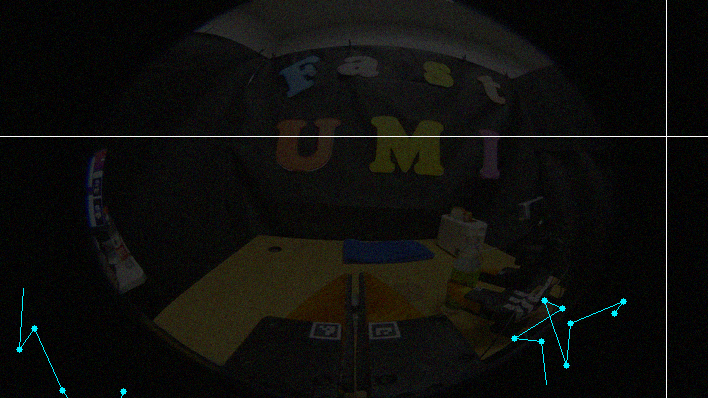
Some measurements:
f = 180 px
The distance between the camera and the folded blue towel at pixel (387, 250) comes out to 62.9 centimetres.
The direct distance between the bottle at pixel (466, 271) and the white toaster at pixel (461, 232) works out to 37.6 centimetres.
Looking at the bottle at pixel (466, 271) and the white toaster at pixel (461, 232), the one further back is the white toaster.
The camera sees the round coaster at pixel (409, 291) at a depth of 39.0 centimetres.
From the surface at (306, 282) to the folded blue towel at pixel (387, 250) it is 32.8 centimetres.
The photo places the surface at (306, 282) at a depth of 42.9 centimetres.
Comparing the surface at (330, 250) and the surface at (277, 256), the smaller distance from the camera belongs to the surface at (277, 256).
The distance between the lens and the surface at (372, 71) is 71.7 centimetres.
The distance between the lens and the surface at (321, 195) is 75.0 centimetres.
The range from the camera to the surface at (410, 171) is 73.2 centimetres.
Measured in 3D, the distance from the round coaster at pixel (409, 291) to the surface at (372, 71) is 114.3 centimetres.
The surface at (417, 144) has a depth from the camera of 71.9 centimetres.
